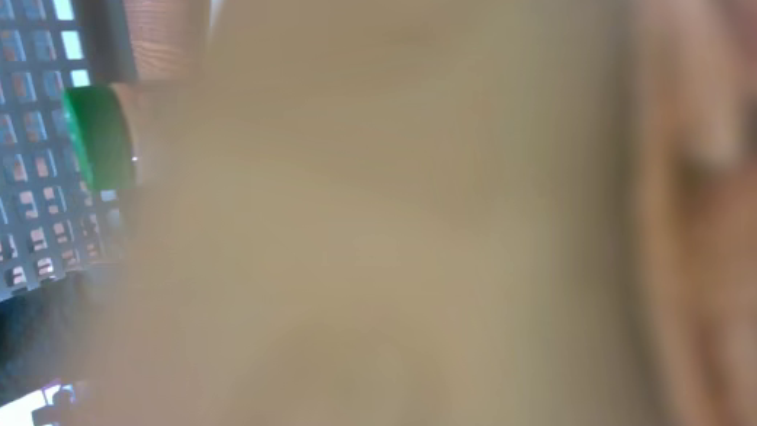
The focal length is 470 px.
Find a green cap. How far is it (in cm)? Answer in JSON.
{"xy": [93, 114], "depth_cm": 26.7}
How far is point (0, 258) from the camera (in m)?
0.442
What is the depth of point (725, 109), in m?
0.096
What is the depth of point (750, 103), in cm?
9.3
